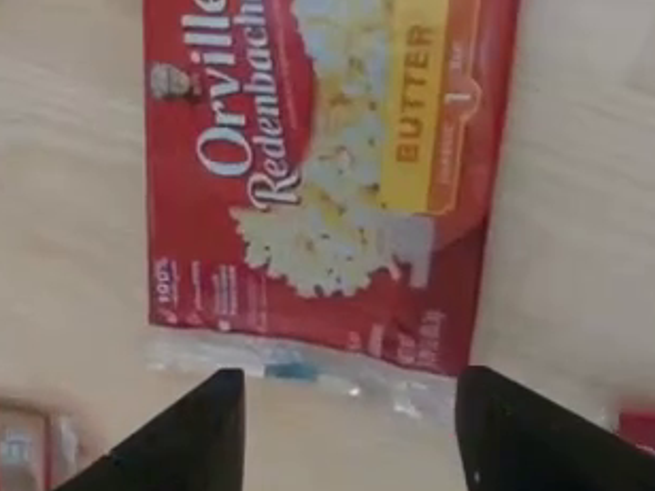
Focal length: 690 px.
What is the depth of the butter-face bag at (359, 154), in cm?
19.7
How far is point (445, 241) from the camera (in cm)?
18.9
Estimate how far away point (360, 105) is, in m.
0.18
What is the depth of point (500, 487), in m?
0.09
